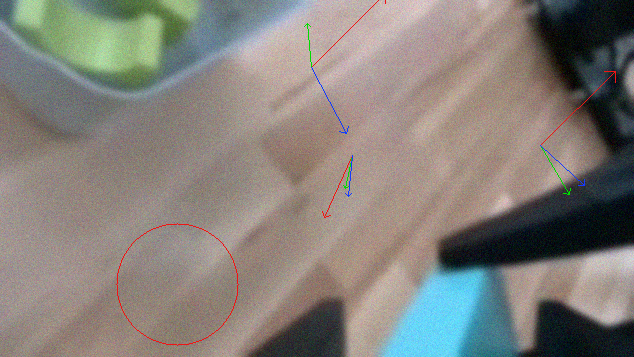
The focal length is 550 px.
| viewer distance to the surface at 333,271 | 35.8 cm. |
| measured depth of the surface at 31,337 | 26.2 cm. |
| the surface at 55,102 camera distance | 25.6 cm. |
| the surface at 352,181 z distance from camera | 38.4 cm. |
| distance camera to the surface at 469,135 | 46.7 cm. |
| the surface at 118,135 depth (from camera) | 30.7 cm. |
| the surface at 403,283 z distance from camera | 38.7 cm. |
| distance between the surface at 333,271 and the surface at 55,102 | 18.2 cm. |
